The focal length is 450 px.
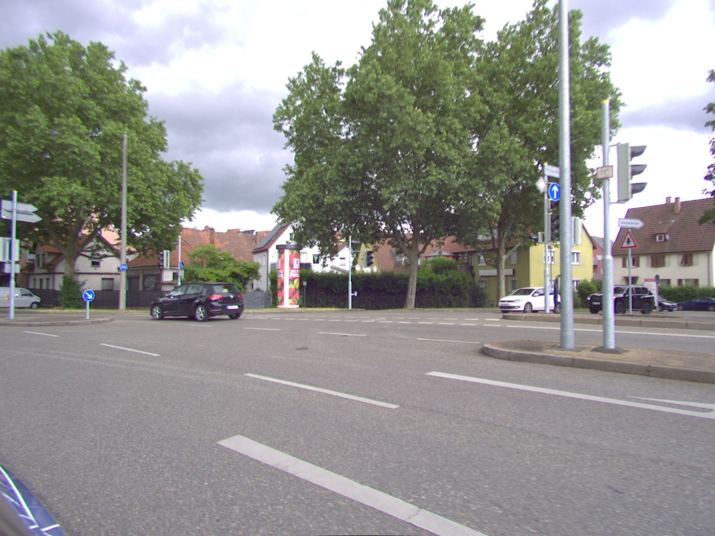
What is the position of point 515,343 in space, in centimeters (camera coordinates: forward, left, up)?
(813, -289, -134)

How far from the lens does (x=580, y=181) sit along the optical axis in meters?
26.5

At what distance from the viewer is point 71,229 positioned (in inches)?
1324

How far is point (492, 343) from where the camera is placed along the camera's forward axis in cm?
909

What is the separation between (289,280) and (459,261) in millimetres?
30122

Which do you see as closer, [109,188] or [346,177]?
[346,177]

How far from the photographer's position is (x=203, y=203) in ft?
134

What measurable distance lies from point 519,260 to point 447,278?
991 cm

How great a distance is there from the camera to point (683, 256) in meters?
50.7

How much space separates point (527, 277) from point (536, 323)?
33.1 meters

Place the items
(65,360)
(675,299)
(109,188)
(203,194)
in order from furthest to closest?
1. (675,299)
2. (203,194)
3. (109,188)
4. (65,360)

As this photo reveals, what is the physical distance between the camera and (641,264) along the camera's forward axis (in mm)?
54621

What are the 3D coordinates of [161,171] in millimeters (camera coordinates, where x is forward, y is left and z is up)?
(35455, 15432, 7389)

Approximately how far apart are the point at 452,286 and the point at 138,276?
32127mm

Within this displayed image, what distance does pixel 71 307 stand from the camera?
113 ft

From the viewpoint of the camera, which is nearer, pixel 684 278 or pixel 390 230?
pixel 390 230

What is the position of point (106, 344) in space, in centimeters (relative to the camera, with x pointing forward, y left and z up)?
(1060, 589, -174)

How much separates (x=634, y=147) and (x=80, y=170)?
32.4m

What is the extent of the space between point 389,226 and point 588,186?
15.8m

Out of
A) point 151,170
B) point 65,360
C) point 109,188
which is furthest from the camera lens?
point 151,170

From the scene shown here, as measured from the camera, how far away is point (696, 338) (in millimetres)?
8981

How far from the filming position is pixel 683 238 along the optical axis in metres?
51.2

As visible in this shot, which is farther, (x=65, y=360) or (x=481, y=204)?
(x=481, y=204)
